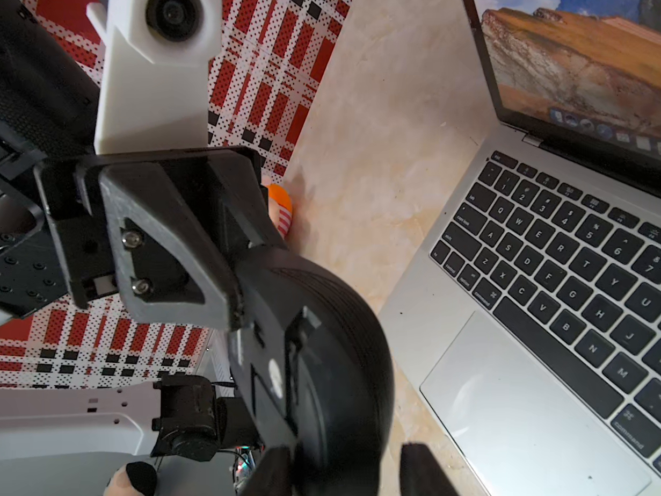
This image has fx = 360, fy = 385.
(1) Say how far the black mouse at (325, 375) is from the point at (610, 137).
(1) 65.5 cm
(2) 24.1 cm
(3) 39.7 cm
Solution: 2
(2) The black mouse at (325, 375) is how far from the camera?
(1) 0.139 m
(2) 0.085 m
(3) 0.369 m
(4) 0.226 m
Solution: 2
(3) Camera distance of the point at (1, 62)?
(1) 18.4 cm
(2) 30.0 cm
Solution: 1
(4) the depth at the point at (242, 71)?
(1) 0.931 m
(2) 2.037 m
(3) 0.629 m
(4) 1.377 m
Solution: 3
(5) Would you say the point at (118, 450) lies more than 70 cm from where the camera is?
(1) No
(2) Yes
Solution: 1
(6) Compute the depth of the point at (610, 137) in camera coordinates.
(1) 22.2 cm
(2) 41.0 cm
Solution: 1
